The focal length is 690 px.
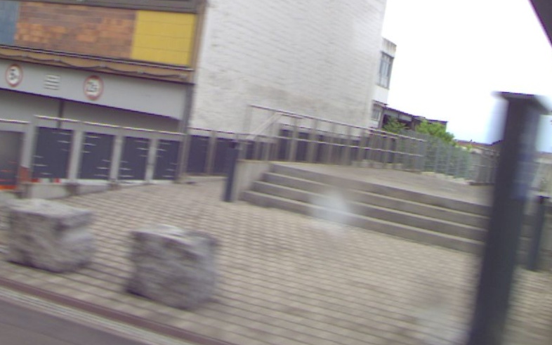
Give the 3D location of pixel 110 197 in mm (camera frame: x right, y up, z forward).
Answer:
(-2502, -366, 10276)

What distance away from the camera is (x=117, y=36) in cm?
1377

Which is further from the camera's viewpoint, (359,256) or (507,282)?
(359,256)

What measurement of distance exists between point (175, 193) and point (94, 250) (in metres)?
4.83

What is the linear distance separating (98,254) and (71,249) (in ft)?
2.22

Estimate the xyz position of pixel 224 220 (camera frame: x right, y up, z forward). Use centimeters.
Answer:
(-74, -64, 972)

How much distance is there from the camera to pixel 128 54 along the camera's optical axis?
13625 mm

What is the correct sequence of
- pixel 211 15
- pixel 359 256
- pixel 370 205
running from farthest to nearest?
pixel 211 15 > pixel 370 205 > pixel 359 256

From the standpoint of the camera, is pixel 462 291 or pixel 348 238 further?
pixel 348 238

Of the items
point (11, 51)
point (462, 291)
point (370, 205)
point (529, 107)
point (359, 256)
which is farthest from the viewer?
point (11, 51)

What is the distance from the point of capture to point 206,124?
13.5 metres

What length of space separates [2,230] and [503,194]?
561 cm

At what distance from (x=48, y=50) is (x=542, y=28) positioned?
36.3 feet

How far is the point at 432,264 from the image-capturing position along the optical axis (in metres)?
8.70

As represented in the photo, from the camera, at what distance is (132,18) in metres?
13.6

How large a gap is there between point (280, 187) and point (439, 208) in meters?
2.54

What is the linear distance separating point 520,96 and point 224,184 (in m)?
9.50

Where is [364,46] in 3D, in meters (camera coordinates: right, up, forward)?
(2.58, 3.59, 20.82)

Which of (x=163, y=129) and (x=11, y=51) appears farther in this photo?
(x=11, y=51)

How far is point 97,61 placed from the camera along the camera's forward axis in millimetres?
13967

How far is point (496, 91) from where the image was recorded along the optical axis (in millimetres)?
4466

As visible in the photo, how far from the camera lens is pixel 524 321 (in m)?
6.63

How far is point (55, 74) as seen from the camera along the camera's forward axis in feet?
48.2
